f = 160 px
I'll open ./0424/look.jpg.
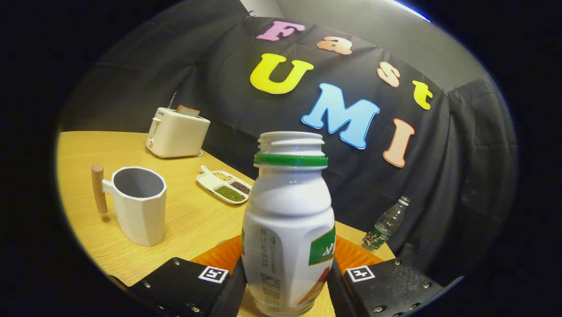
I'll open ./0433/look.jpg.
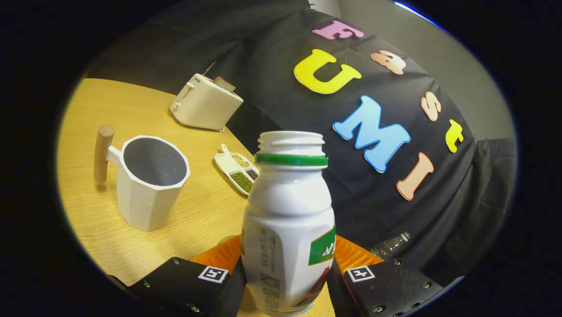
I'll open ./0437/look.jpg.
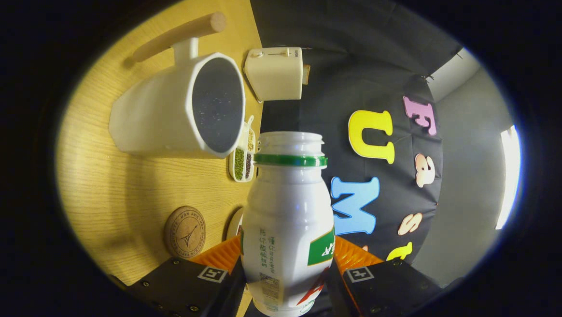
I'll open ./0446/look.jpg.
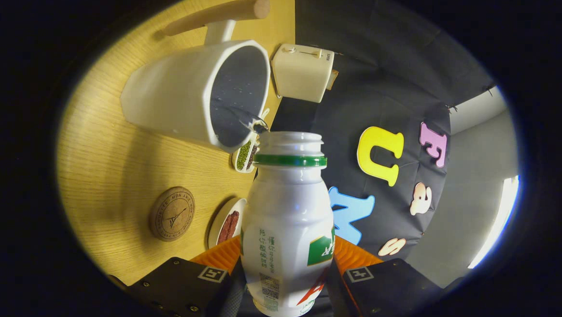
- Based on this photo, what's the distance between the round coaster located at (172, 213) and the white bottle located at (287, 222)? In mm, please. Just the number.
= 178
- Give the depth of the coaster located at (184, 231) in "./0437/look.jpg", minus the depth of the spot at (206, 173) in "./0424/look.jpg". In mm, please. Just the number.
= -286
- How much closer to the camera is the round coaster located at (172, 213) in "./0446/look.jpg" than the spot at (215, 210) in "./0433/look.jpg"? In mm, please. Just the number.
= 88
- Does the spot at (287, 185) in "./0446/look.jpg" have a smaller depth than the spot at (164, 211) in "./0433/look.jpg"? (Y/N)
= Y
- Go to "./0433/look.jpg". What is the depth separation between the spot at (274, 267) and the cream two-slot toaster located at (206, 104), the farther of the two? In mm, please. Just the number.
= 365
